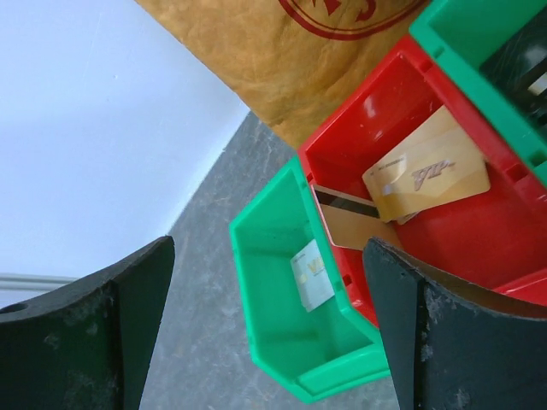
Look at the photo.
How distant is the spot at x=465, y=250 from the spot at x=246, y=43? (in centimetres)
About 23 cm
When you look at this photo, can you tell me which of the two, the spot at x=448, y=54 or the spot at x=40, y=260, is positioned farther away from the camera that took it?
The spot at x=40, y=260
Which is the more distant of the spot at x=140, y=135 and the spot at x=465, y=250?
The spot at x=140, y=135
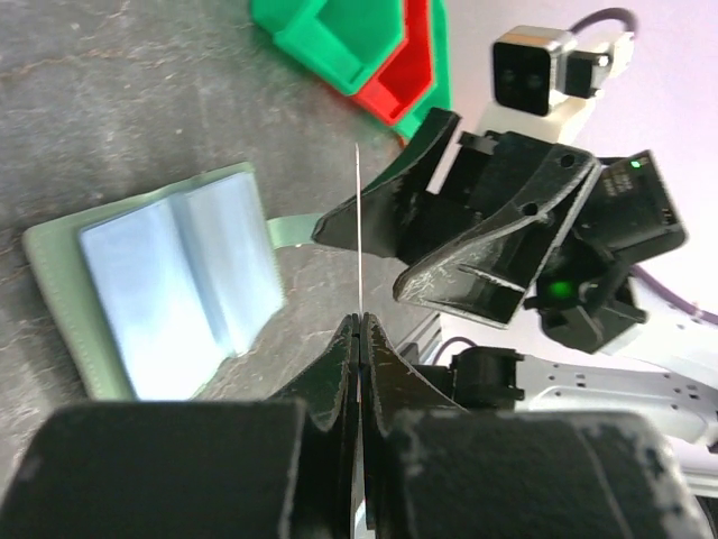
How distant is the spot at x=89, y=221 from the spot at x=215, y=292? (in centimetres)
About 7 cm
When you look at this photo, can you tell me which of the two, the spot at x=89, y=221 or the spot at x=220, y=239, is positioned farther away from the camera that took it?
The spot at x=220, y=239
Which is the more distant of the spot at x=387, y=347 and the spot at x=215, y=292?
The spot at x=215, y=292
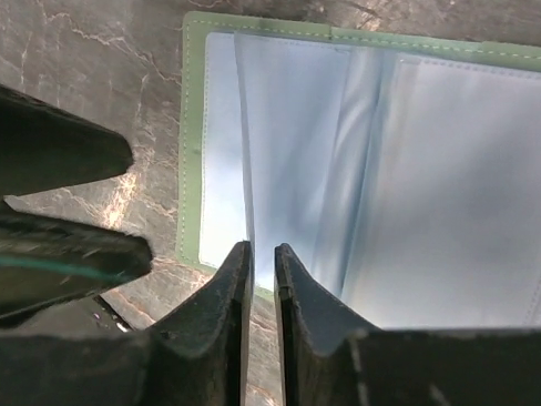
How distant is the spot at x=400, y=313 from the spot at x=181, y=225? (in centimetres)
About 10 cm
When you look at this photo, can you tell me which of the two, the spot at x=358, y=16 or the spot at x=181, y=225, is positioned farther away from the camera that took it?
The spot at x=181, y=225
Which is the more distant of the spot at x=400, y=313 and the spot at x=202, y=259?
The spot at x=202, y=259
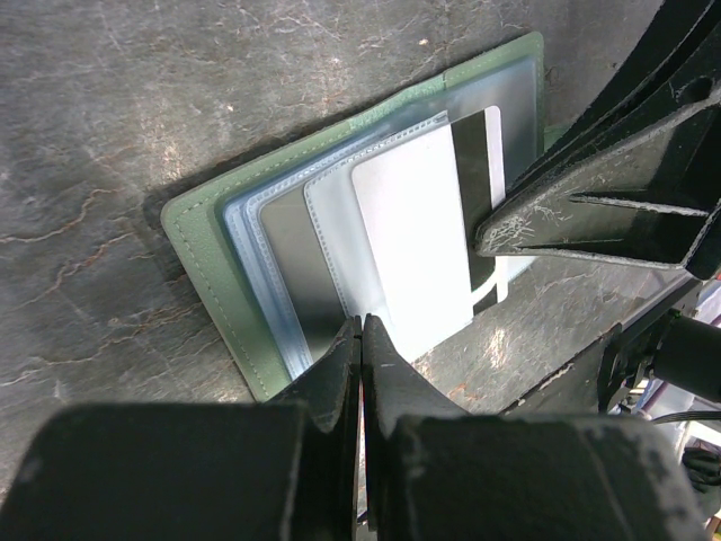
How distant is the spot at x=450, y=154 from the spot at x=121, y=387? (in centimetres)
About 12 cm
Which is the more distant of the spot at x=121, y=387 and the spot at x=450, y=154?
The spot at x=450, y=154
